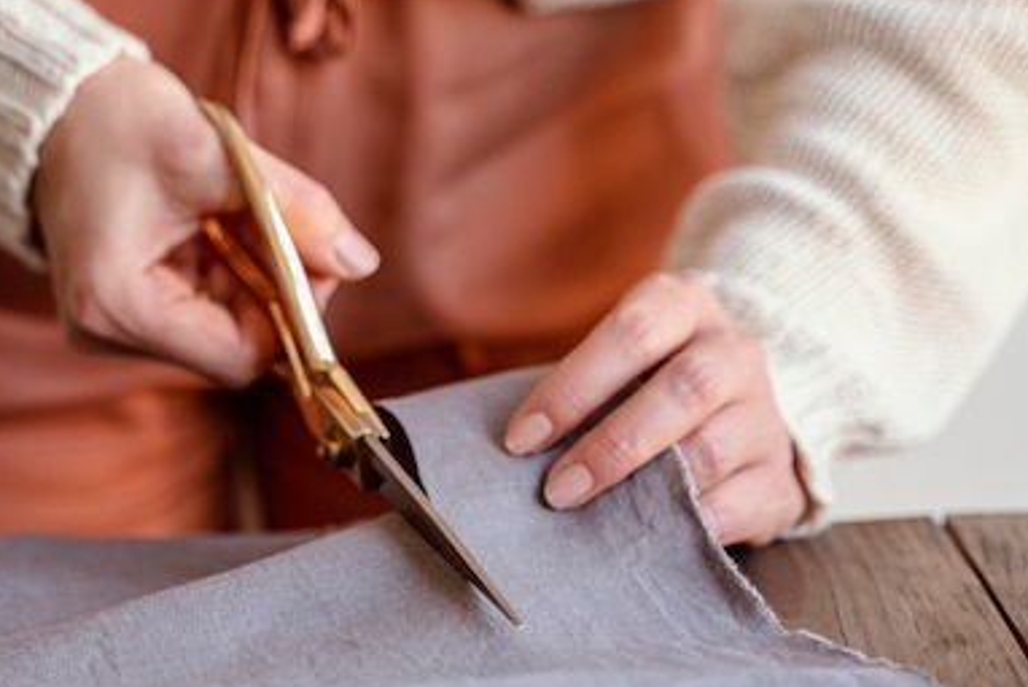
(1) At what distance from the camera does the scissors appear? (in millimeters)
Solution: 831 mm from the camera.
